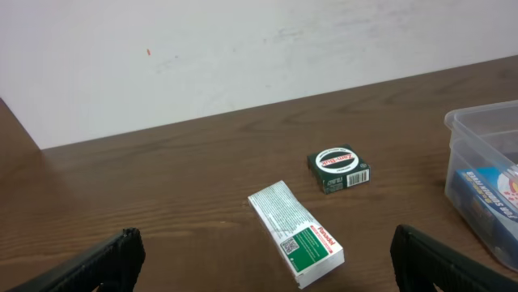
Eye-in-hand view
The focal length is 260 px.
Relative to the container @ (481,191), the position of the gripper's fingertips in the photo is lower.
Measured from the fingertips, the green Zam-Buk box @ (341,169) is 26.1 cm away.
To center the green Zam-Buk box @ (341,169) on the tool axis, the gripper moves 10.3 cm right and 10.2 cm down.
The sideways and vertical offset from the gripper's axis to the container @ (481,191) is 20.6 cm right and 7.2 cm down.
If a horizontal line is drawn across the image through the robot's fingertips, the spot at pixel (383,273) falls below it.
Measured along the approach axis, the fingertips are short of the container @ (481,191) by 12.9 cm.
